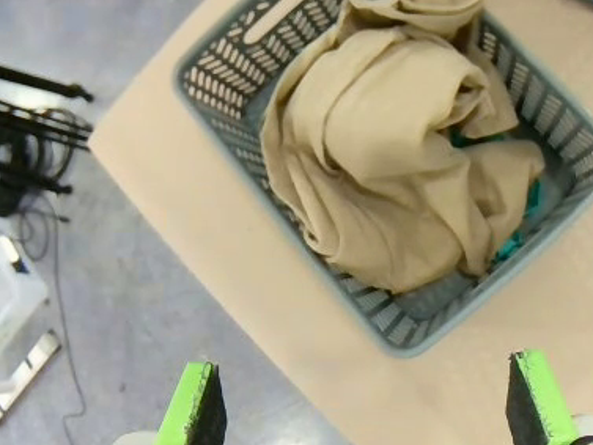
1. What's the camera depth reading for the surface at (494,266)?
a: 918 mm
b: 470 mm
b
2. From where the camera stands, is the surface at (49,261) or the surface at (541,106) closer?
a: the surface at (49,261)
b: the surface at (541,106)
b
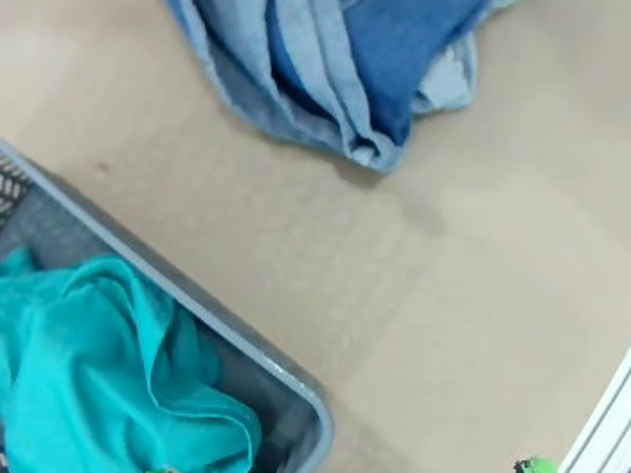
3. What's the camera depth reading for the surface at (434,419)?
a: 222 mm
b: 110 mm
c: 55 mm
d: 446 mm
d
4. From where the camera stands, is the surface at (417,392) or the surface at (47,360) closer?
a: the surface at (417,392)
b: the surface at (47,360)
b
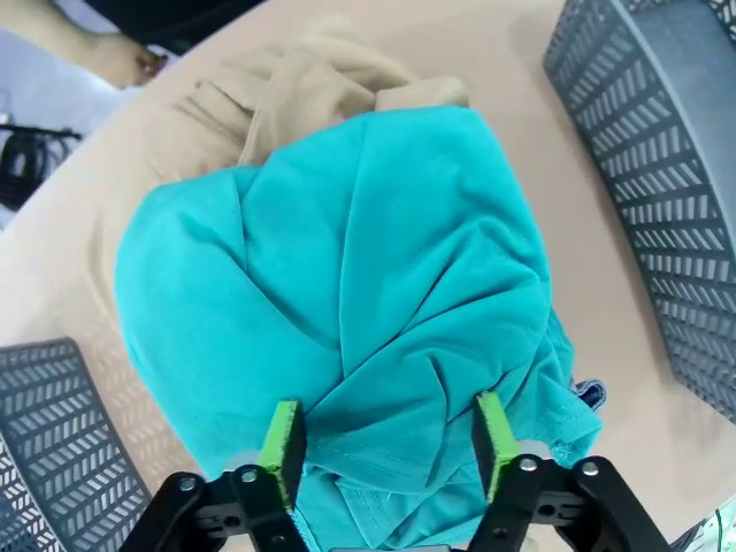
5. What's the camera depth reading for the surface at (513,319)?
a: 201 mm
b: 134 mm
b
6. From where the camera stands, is the surface at (252,406) or the surface at (558,474) closer?
a: the surface at (558,474)
b: the surface at (252,406)
a
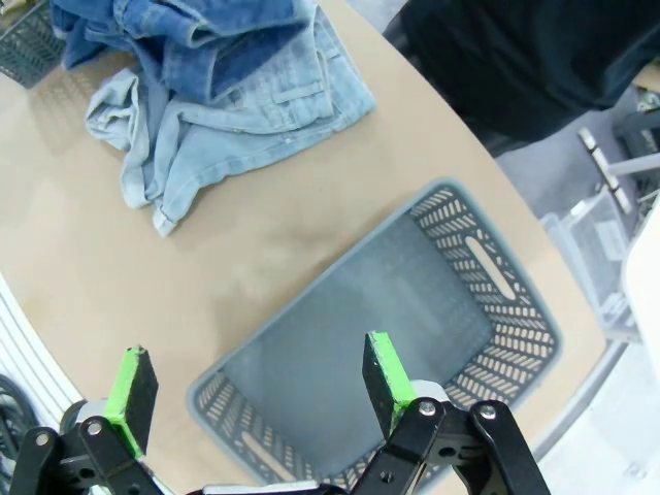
7. What's the camera depth reading for the surface at (580,61)?
a: 347 mm
b: 626 mm
a
